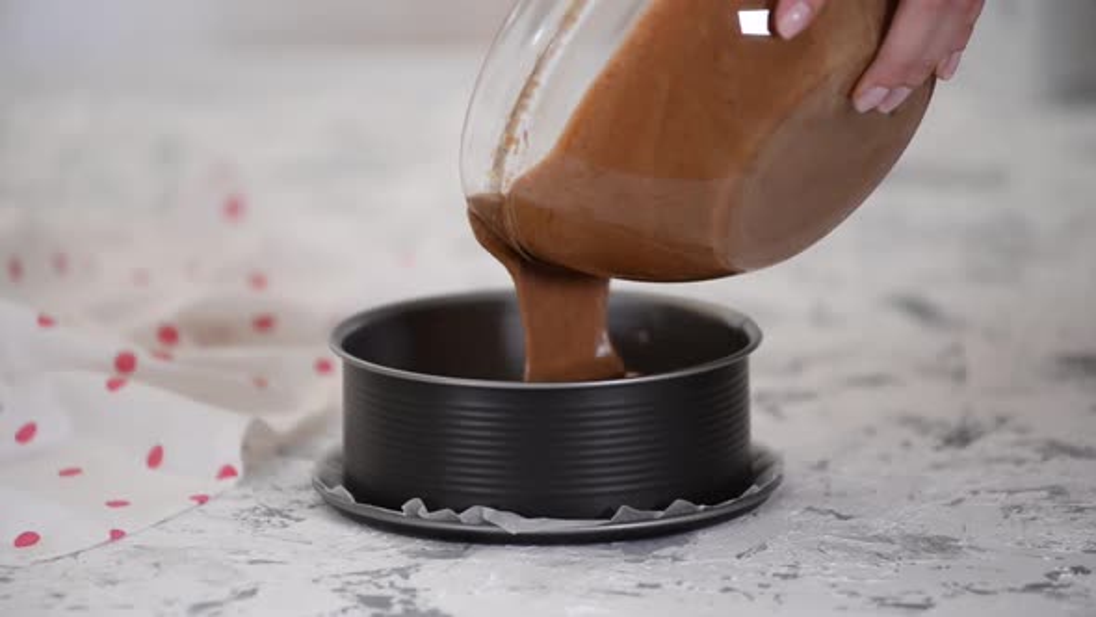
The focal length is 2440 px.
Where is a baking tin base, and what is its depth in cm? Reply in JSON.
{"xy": [569, 534], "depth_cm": 106.0}
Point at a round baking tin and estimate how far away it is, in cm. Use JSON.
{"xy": [537, 430], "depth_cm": 105.3}
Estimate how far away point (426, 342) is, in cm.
122.7
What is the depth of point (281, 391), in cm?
130.1
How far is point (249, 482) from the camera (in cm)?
118.3
